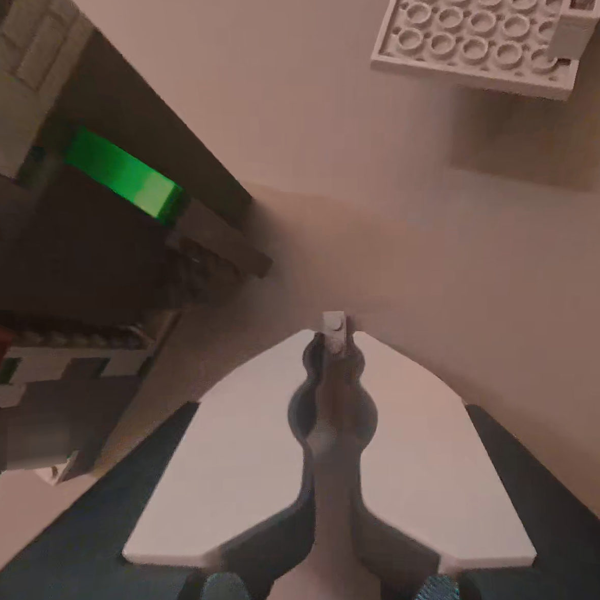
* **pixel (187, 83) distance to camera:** 7 in.
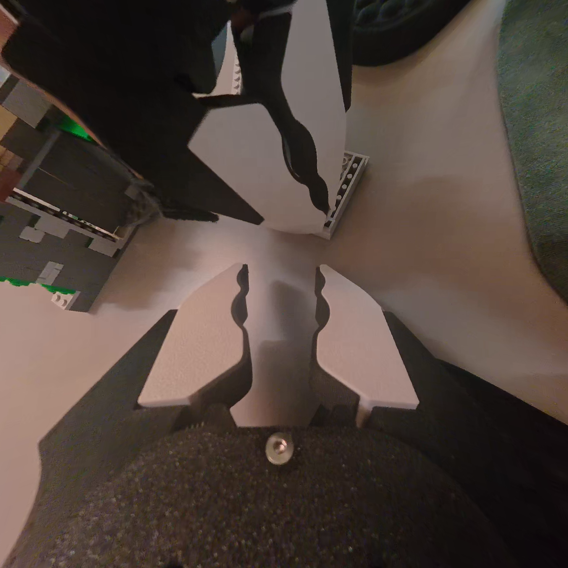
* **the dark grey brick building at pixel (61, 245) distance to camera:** 6 in.
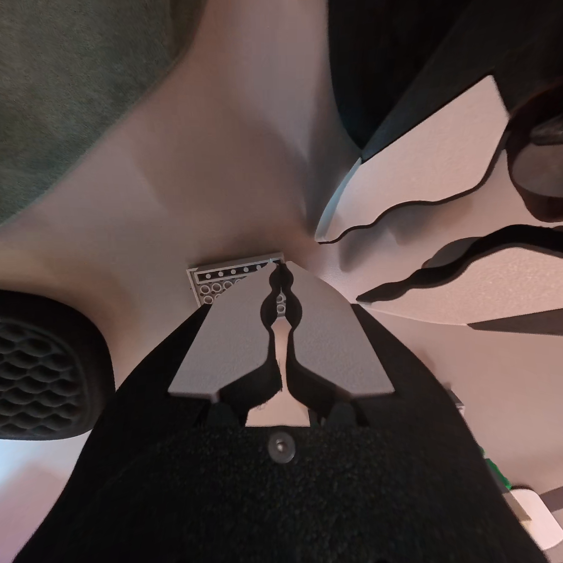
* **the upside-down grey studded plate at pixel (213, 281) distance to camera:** 6 in.
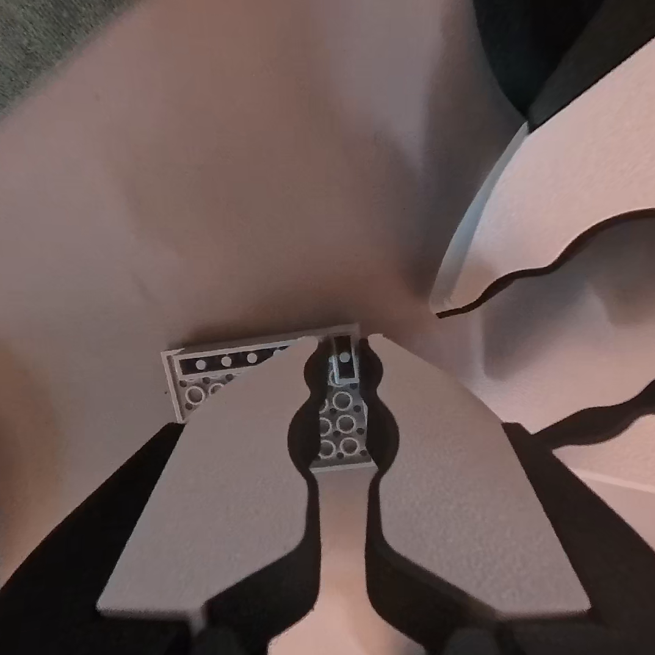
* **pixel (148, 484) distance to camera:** 3 in.
